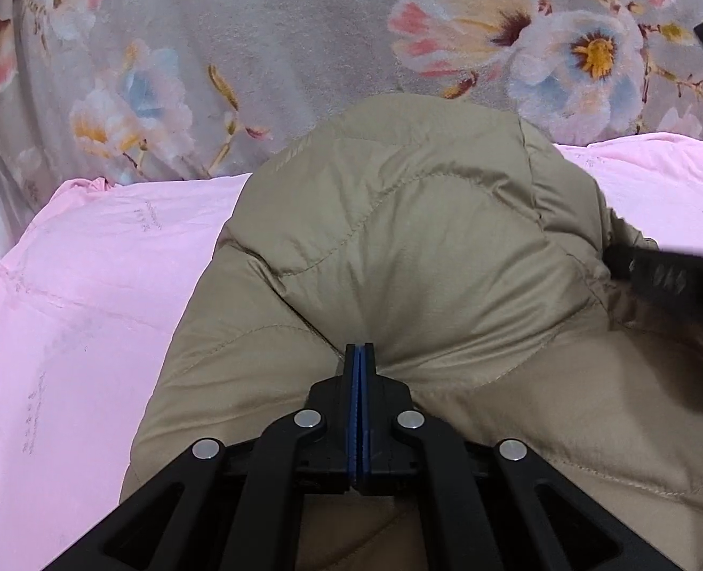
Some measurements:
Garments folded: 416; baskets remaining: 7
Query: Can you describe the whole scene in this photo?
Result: A puffy, quilted olive-tan item, which looks like a padded garment, lies on a pink cloth. Behind it hangs a grey fabric printed with large flowers. A black gripper reaches in from the bottom edge, and another dark object shows at the right.
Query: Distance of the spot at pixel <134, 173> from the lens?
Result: 17.0 in
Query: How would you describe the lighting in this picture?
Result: The lighting is fairly bright and even, with only soft shadows.
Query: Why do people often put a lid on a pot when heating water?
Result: A lid keeps heat and steam in, so the water boils faster.
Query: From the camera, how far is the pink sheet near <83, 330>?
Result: 9.1 in
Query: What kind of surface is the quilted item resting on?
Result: A pink cloth
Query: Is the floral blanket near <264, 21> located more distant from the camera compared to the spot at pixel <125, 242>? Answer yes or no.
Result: No
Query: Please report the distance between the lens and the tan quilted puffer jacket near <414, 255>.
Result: 4.6 in
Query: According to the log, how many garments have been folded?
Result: 416 garments
